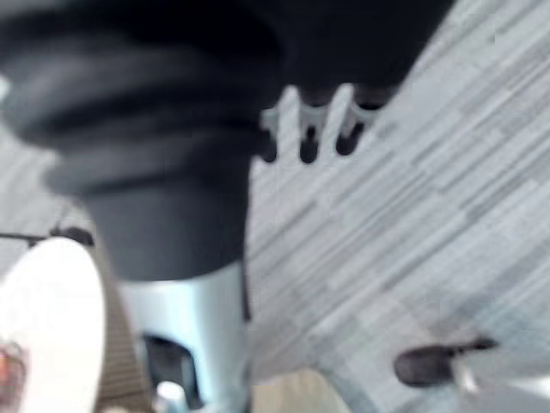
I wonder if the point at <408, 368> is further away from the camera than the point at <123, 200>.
yes
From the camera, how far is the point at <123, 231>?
0.080 m
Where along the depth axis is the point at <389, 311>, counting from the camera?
0.517 m
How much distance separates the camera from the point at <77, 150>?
0.065 m
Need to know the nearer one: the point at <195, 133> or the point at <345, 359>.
the point at <195, 133>
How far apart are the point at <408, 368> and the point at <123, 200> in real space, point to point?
0.566 m
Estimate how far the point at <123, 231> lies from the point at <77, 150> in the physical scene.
0.026 m
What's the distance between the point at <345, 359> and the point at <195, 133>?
0.576 m
